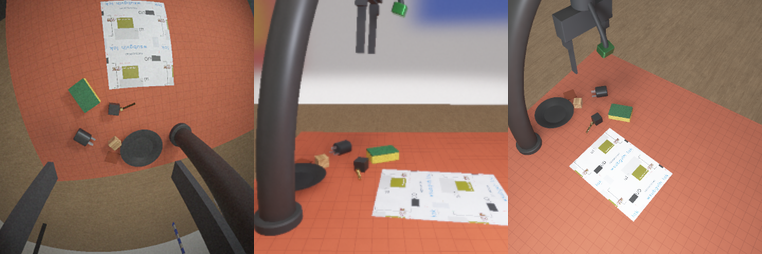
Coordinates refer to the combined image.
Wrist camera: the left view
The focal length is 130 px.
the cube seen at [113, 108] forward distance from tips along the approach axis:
27.9 cm
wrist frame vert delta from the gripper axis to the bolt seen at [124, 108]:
up: 0.3 cm
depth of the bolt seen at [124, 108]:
39.4 cm
